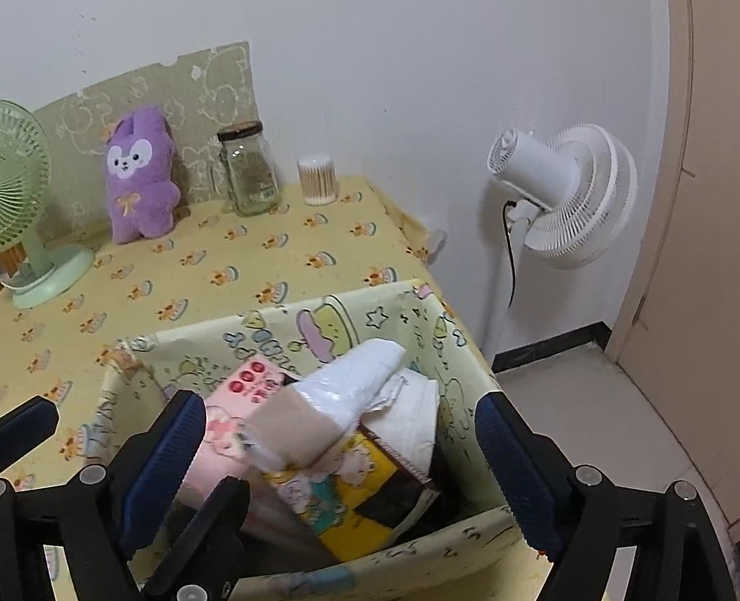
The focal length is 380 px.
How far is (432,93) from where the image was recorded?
0.643m

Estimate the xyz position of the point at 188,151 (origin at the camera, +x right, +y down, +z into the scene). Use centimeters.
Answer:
(-32.2, -26.9, 59.4)

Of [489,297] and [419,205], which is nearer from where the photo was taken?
[419,205]

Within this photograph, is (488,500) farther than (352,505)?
Yes

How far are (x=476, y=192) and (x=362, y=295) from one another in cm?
65.5

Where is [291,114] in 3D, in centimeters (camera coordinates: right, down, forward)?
(-13.4, -32.9, 60.8)

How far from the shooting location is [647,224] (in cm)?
92.7

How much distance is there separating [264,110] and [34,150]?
0.393 metres

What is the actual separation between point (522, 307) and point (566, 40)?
73.3 cm

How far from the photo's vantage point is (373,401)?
0.173 meters

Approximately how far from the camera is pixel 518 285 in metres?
1.004

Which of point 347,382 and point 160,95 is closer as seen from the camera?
point 347,382

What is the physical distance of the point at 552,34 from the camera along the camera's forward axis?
1.972 ft

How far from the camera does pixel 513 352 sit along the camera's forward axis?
1182 millimetres

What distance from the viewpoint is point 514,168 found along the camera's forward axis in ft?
1.910

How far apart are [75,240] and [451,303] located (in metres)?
0.878

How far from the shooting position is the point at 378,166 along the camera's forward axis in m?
0.706

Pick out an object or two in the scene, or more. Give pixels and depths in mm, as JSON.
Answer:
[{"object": "white plastic-wrapped pack", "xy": [361, 373], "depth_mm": 174}, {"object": "white floor fan", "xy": [565, 196], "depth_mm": 603}, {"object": "yellow cartoon pack", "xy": [343, 492], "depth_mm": 146}]
